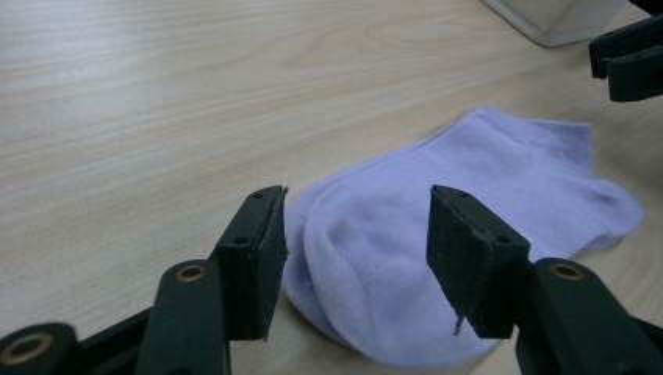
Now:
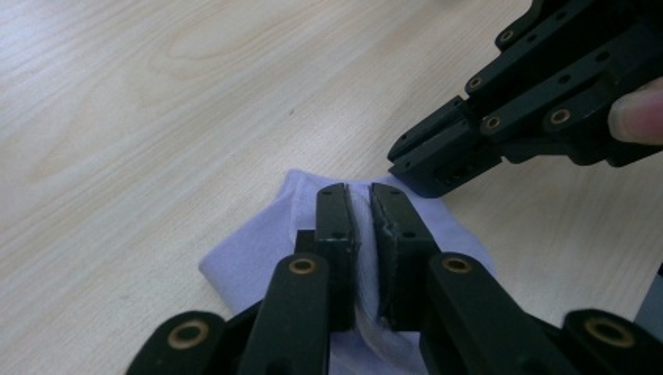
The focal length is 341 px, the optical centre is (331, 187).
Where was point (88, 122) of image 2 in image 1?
[324, 48]
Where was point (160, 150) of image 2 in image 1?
[375, 79]
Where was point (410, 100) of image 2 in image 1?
[552, 110]
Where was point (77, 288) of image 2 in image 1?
[314, 138]
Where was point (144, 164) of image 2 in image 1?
[364, 83]
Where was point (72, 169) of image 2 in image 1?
[312, 69]
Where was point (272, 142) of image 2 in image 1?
[455, 101]
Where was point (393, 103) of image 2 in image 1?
[540, 108]
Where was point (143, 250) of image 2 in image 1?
[363, 132]
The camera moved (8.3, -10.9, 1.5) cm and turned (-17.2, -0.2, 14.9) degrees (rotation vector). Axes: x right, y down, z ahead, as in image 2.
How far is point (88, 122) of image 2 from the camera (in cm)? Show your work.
In image 1: (324, 48)
Lens distortion: small
Without the rotation = (324, 48) rotated by (17.2, 0.2, -14.9) degrees = (266, -83)
Shift in y = -83 - 122 = -205 px
Pixels from centre = -83 - 187 = -270 px
Depth = (focal length * move down - pixels from centre * move ahead) / shift = (341 * (-10.9) - (-270) * 1.5) / (-205) = (-3716.9 - (-405)) / (-205) = -3311.9 / (-205) = 16.2 cm
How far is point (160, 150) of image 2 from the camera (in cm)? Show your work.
In image 1: (375, 79)
Lens distortion: small
Without the rotation = (375, 79) rotated by (17.2, 0.2, -14.9) degrees = (335, -59)
Shift in y = -59 - 150 = -209 px
Pixels from centre = -59 - 187 = -246 px
Depth = (focal length * move down - pixels from centre * move ahead) / shift = (341 * (-10.9) - (-246) * 1.5) / (-209) = (-3716.9 - (-369)) / (-209) = -3347.9 / (-209) = 16.0 cm
